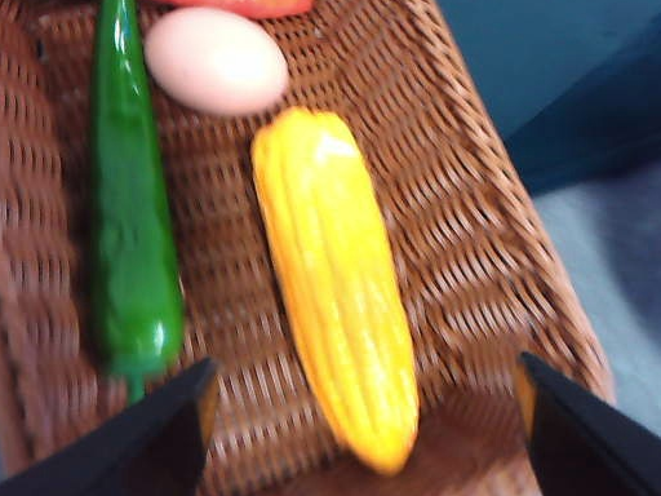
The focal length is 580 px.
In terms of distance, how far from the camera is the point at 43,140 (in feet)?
0.79

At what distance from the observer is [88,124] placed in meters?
0.24

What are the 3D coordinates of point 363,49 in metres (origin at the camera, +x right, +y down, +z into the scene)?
(0.016, -0.097, 0.284)

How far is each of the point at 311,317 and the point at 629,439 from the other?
0.14 meters

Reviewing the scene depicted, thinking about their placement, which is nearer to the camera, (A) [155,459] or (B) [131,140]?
(A) [155,459]

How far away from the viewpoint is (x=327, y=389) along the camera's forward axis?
0.21m

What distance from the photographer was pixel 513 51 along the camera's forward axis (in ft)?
1.12

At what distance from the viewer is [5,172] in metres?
0.21

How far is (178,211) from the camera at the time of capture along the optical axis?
25.9 centimetres

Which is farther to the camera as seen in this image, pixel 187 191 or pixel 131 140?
pixel 187 191

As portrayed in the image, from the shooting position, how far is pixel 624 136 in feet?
1.11

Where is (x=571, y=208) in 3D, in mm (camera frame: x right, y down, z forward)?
(131, -21, 312)

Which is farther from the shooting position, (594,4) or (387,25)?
(594,4)

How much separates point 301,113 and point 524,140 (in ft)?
0.49

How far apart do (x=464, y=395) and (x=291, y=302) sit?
8.9 cm

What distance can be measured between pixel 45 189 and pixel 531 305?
193mm

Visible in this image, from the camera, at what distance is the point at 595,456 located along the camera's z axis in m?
0.09

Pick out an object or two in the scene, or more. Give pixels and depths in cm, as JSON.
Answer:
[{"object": "green pepper", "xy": [131, 204], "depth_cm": 22.8}, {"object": "egg", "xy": [216, 61], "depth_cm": 24.4}]
